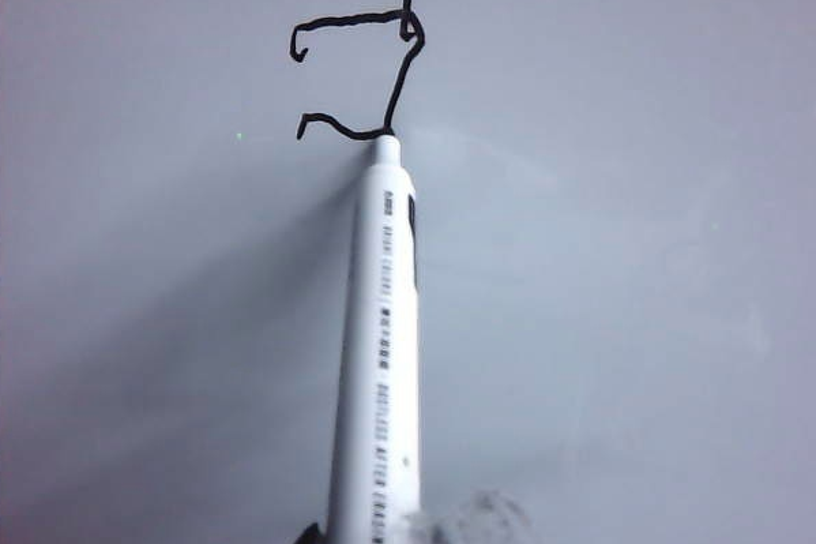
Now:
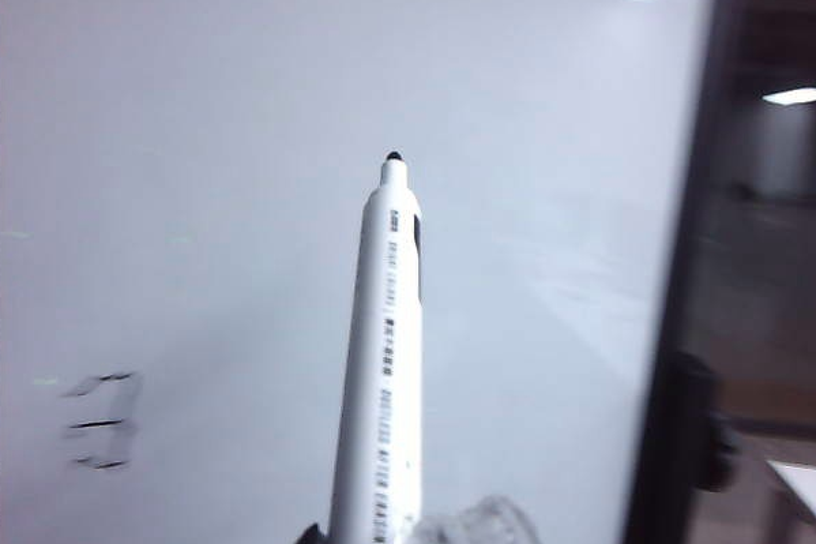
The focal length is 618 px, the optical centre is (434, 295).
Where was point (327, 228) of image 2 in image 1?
out of view
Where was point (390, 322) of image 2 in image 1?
moved
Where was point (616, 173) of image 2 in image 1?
out of view
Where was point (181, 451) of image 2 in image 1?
[520, 102]
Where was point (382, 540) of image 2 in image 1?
moved
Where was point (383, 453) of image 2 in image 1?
moved
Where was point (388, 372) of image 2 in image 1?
moved
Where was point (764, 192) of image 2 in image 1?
out of view
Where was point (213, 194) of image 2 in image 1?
out of view
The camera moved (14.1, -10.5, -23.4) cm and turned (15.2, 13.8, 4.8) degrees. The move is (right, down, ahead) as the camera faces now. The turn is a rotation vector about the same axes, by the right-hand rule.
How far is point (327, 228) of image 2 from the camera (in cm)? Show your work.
Match in image 1: out of view, so can't triangulate
Depth by eye: about 36.8 cm
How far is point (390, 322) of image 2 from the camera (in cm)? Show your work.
Match in image 1: it moved, so can't triangulate
Depth by eye: about 11.9 cm
